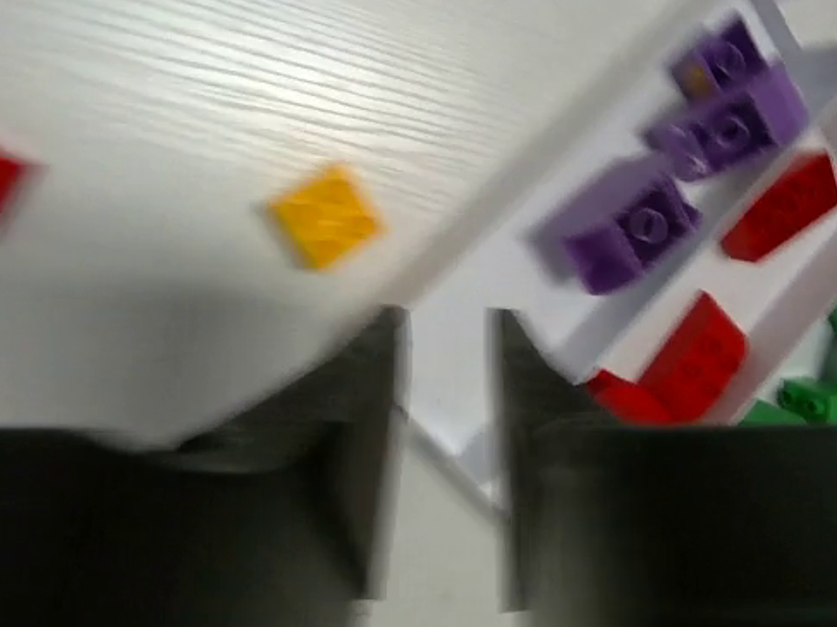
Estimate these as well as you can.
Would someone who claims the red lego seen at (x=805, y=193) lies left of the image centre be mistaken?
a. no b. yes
b.
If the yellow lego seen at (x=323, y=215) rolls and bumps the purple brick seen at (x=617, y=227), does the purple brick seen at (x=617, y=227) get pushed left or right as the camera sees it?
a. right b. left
a.
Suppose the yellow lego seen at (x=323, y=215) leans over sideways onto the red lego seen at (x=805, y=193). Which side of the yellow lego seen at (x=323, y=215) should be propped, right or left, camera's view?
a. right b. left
a.
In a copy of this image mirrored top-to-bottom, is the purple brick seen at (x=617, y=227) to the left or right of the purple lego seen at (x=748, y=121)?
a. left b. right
a.
